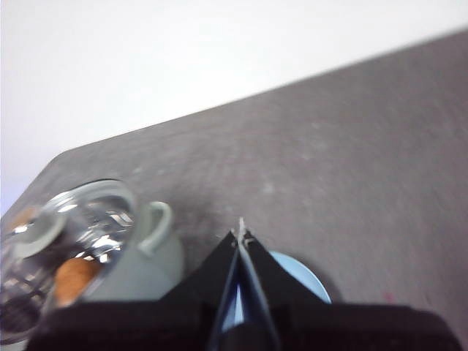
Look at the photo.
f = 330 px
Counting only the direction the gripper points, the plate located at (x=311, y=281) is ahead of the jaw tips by 0.188 m.
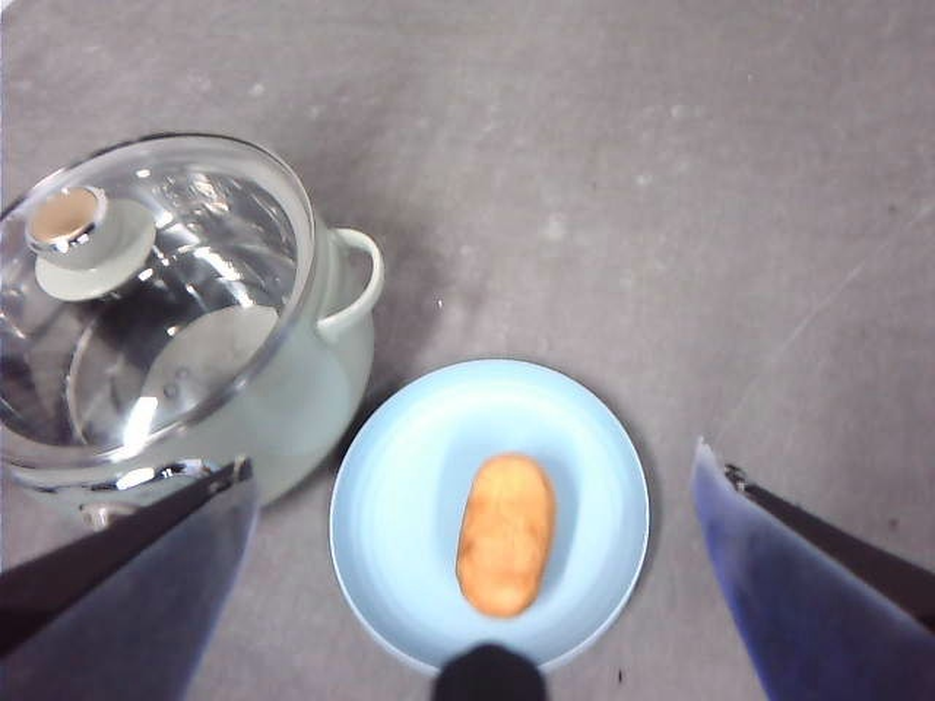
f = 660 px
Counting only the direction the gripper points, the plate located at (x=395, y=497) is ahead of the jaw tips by 0.260 m.
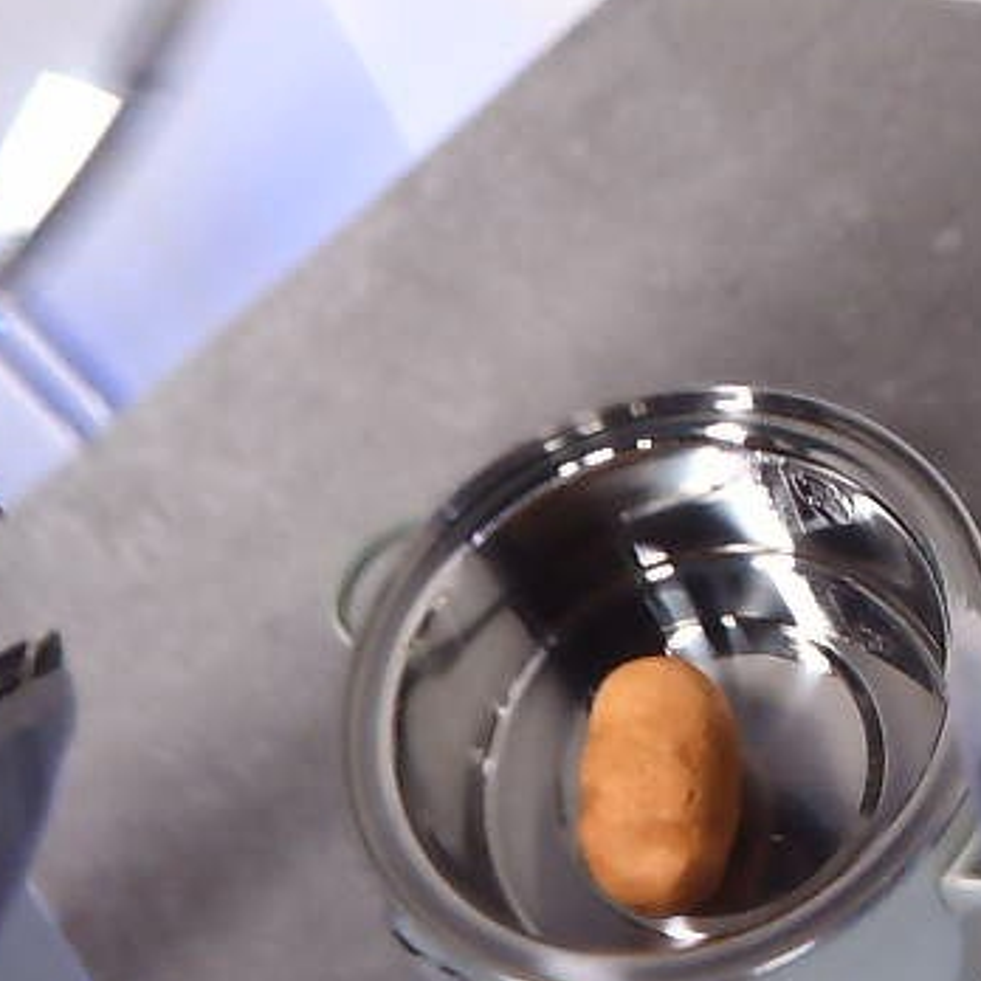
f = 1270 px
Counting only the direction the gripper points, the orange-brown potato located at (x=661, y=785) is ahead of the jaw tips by 0.249 m.
